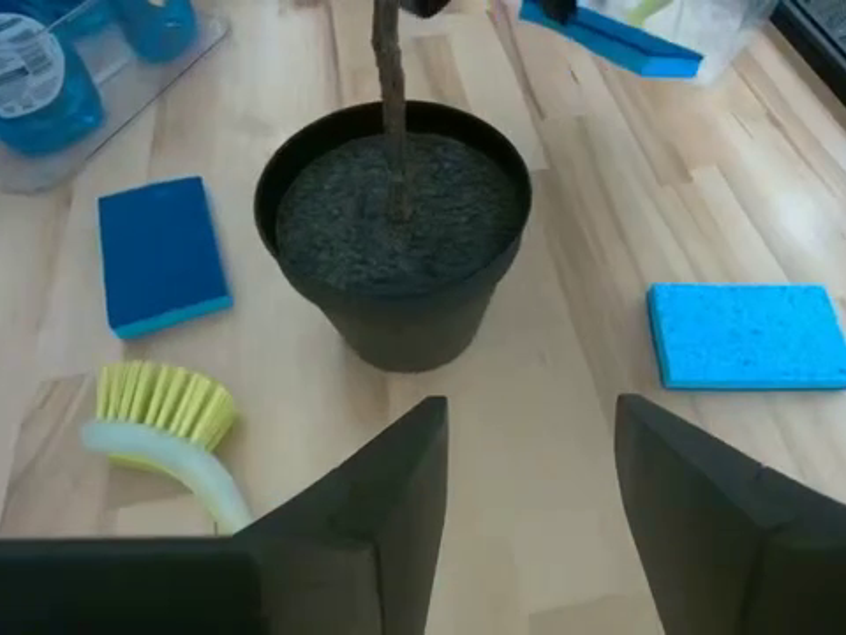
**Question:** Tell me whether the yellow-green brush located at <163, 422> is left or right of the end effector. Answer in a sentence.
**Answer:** The lateral correction needed for the yellow-green brush located at <163, 422> is to the left.

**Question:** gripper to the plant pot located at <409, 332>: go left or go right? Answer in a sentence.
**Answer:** Aligning the TCP with the plant pot located at <409, 332> requires a shift to the left.

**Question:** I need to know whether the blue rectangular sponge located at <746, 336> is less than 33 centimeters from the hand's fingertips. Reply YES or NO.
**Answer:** YES.

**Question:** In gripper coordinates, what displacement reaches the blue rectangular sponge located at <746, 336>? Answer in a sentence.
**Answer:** The hand-frame displacement from the fingertips to the blue rectangular sponge located at <746, 336> is 13.5 centimeters right, 6.2 centimeters down and 19.5 centimeters forward.

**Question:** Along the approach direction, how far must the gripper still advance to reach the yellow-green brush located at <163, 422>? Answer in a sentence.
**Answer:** Along where the gripper points, the separation between its tips and the yellow-green brush located at <163, 422> is 13.4 centimeters.

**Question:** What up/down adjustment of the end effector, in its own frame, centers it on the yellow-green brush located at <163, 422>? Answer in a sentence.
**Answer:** In the wrist camera image, the vertical offset of the yellow-green brush located at <163, 422> from the gripper's pointing line is 8.1 centimeters down.

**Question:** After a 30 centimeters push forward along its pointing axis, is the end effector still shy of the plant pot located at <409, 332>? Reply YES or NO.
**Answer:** NO.

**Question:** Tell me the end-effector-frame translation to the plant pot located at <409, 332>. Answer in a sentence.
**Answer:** In the tool frame, the offset from the fingertips to the plant pot located at <409, 332> is 4.3 centimeters left, 3.8 centimeters down and 14.1 centimeters forward.

